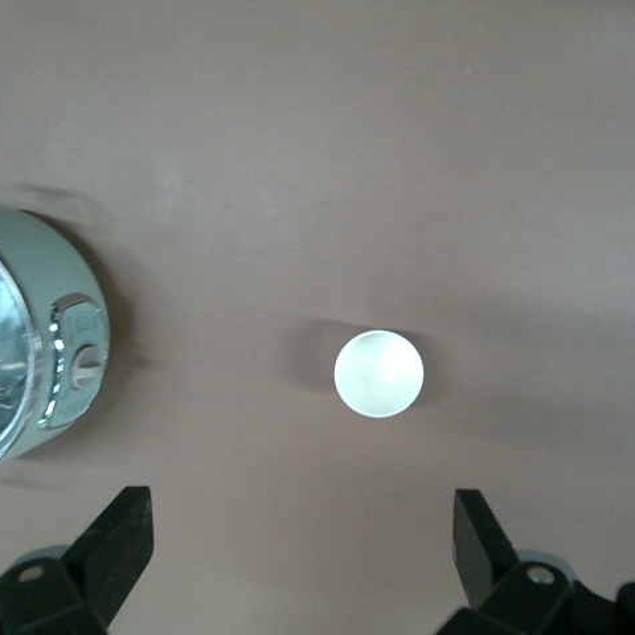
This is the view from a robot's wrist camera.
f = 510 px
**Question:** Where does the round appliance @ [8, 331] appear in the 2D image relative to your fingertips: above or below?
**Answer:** above

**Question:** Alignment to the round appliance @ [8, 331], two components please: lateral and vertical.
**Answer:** 297 mm left, then 27 mm up

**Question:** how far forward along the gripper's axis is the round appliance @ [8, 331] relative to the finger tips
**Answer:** 316 mm

